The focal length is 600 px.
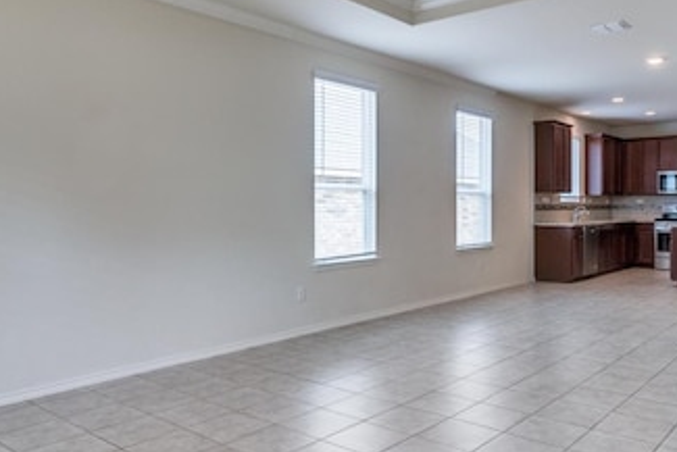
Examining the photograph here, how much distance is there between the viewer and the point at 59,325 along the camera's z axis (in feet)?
13.2

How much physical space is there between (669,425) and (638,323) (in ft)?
9.12

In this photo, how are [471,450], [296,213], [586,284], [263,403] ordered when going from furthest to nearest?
1. [586,284]
2. [296,213]
3. [263,403]
4. [471,450]

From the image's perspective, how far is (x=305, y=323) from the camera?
5.55 m

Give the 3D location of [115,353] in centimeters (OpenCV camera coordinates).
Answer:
(-150, 86, 430)

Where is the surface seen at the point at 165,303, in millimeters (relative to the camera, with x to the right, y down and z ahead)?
(-1238, 552, 4538)

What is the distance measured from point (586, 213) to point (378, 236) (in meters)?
5.80

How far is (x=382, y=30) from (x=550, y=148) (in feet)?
15.0

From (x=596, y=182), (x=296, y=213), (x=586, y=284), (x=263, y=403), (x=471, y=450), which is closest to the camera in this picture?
(x=471, y=450)

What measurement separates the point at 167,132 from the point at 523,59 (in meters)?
3.68

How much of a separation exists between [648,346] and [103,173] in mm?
4378

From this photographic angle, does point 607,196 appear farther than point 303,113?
Yes

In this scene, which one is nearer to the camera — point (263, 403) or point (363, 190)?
point (263, 403)

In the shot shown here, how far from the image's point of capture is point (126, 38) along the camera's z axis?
4.26 meters

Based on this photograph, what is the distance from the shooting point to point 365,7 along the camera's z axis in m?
4.57

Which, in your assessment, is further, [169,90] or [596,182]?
[596,182]

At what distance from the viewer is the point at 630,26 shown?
4780mm

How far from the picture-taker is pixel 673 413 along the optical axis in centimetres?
332

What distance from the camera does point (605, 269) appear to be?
382 inches

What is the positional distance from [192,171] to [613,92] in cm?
591

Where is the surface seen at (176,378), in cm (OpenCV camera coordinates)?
(-110, 104, 430)

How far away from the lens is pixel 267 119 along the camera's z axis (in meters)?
5.13

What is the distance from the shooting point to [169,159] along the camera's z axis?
4514mm
